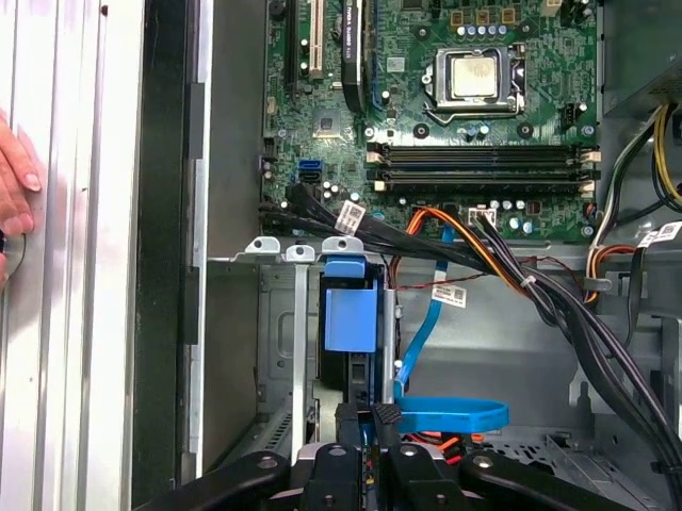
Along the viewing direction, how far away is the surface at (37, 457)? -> 37 cm, roughly.
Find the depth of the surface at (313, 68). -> It's 31 cm away.
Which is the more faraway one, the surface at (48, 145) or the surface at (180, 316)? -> I'd go with the surface at (48, 145).
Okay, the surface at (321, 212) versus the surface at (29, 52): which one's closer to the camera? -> Going with the surface at (321, 212).
